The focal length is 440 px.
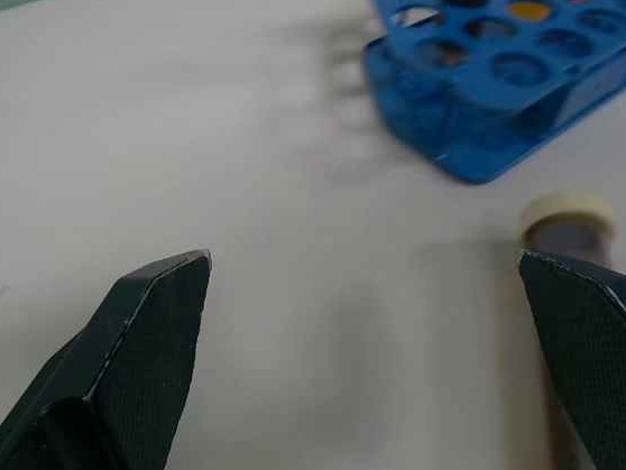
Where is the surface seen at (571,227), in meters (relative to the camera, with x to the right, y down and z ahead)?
(0.099, -0.003, 0.165)

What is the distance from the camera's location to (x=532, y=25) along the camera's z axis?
0.228 m

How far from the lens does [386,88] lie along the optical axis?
249 millimetres

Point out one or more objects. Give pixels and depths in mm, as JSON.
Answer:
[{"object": "dark tube", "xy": [569, 239], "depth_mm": 162}]

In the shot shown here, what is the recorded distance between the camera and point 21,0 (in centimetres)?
36.3

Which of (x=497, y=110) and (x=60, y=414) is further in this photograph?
(x=497, y=110)

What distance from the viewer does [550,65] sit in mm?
203

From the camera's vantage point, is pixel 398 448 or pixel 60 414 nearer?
pixel 60 414

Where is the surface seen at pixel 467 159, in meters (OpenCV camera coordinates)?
(0.076, -0.037, 0.216)

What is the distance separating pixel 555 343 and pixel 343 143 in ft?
0.545

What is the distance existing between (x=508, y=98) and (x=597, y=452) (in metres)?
0.159

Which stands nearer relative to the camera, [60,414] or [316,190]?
[60,414]

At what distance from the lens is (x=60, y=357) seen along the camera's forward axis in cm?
6.3

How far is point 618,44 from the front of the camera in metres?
0.216

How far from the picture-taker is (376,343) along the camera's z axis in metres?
0.158

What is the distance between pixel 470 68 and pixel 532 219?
0.080m

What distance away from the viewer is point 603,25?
0.763ft

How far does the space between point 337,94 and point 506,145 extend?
0.326 ft
